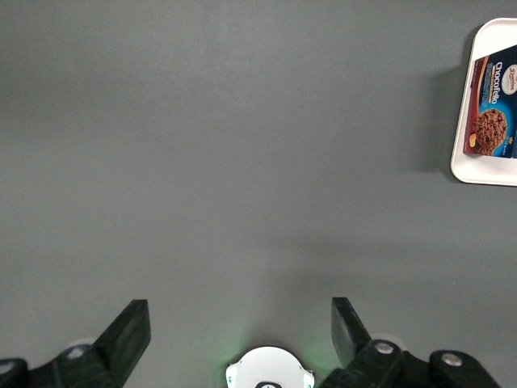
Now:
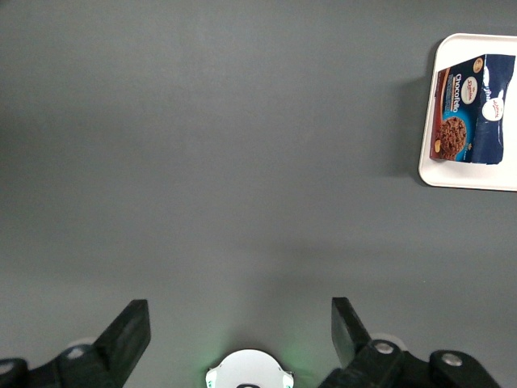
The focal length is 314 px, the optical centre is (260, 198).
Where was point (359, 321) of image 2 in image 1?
on the gripper
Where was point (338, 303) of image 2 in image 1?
on the gripper
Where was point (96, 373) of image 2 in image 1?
on the gripper
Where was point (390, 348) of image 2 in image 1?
on the gripper
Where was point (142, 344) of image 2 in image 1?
on the gripper
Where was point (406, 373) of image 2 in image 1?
on the gripper
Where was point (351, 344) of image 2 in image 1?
on the gripper
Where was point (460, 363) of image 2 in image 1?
on the gripper
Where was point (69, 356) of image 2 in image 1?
on the gripper
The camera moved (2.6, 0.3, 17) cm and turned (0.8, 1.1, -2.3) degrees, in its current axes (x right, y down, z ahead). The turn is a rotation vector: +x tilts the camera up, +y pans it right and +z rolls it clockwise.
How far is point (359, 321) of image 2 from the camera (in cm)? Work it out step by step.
In image 1: it moves with the camera, so can't triangulate
Depth by eye ≈ 12.2 cm
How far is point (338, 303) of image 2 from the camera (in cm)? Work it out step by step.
In image 1: it moves with the camera, so can't triangulate
Depth by eye ≈ 14.1 cm
